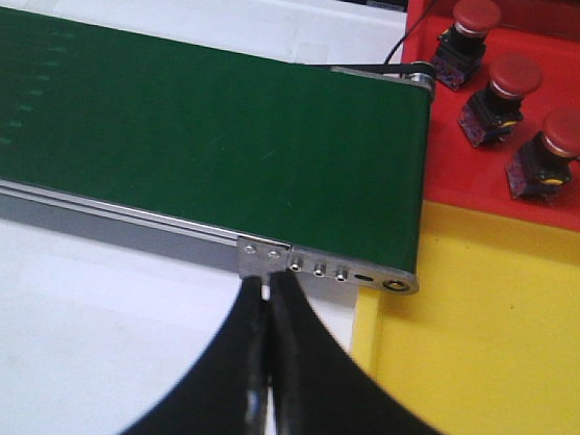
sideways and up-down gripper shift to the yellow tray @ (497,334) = 16 centimetres to the right; 16 centimetres down
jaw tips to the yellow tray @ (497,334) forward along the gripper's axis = 20 centimetres
